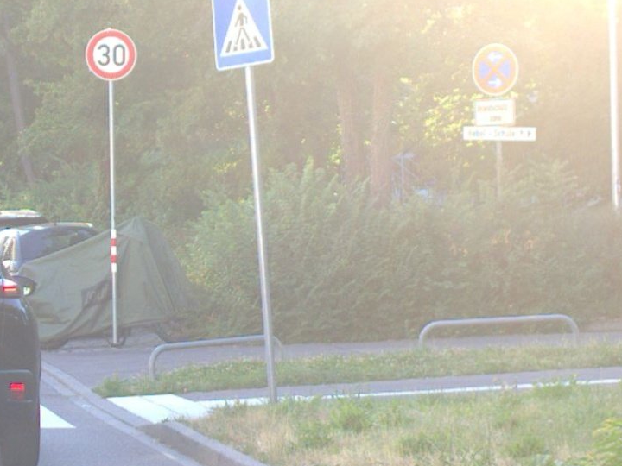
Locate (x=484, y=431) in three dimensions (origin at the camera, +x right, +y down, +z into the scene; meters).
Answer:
(1.06, 1.20, 18.17)

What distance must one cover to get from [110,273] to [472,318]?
757cm

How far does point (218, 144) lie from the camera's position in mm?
44174

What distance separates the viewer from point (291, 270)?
34377mm

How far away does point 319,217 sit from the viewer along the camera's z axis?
1364 inches

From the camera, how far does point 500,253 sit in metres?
34.8

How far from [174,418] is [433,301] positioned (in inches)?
467

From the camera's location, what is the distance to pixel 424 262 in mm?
34422

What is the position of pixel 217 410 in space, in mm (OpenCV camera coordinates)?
(-710, 1335, 22446)

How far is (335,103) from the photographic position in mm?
42569

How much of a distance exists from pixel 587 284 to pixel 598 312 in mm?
371

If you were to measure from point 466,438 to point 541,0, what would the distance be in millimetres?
25119

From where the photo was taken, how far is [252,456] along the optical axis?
57.6 feet

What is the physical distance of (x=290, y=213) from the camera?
115 feet

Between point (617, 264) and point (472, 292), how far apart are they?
5.87 ft

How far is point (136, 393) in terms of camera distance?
2600 centimetres

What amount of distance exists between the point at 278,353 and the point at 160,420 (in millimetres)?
5609

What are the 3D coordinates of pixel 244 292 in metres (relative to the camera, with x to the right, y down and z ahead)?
(-0.79, 0.69, 34.71)
